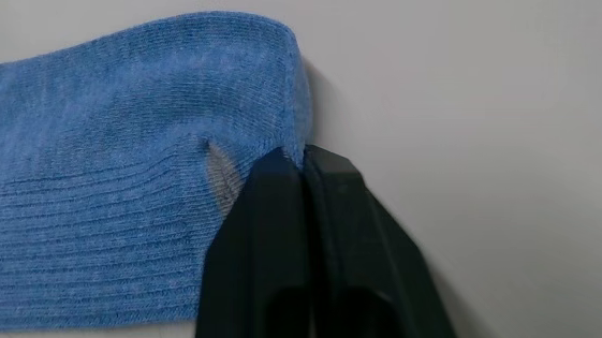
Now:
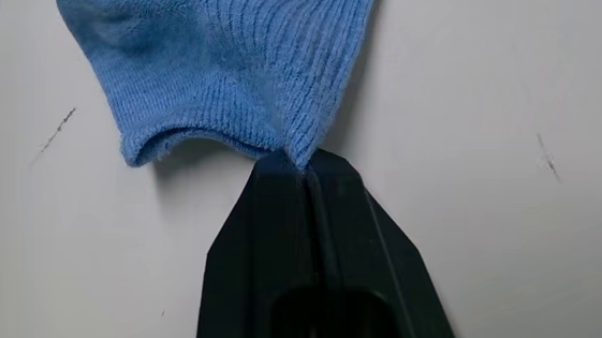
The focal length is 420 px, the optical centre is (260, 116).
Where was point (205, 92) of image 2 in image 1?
moved
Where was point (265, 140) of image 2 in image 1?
moved
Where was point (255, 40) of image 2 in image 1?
moved
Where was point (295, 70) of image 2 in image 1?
moved
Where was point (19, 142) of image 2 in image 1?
out of view
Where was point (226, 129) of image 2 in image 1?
moved
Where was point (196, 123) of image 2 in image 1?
moved
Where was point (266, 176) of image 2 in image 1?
on the gripper
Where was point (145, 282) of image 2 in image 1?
out of view
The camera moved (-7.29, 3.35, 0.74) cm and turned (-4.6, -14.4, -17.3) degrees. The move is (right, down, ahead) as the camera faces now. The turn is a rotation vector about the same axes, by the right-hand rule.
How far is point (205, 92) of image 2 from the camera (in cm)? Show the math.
Match in image 1: it moved, so can't triangulate
Estimated depth ≈ 10.7 cm
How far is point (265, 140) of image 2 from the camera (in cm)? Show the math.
Match in image 1: it moved, so can't triangulate
Estimated depth ≈ 9.7 cm
